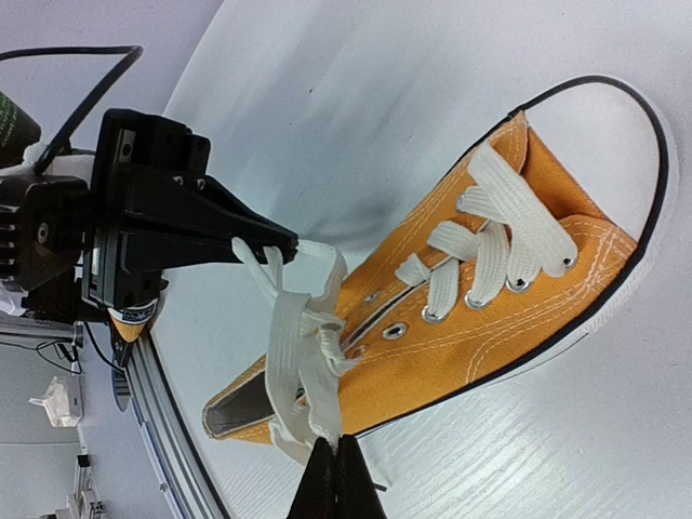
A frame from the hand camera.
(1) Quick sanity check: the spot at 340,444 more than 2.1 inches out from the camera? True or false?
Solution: true
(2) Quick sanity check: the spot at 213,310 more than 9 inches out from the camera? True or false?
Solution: true
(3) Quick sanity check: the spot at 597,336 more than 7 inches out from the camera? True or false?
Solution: false
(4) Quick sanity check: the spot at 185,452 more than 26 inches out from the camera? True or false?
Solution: false
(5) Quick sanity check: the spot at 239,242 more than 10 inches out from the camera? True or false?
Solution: false
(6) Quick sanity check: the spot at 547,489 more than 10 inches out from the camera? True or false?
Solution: false
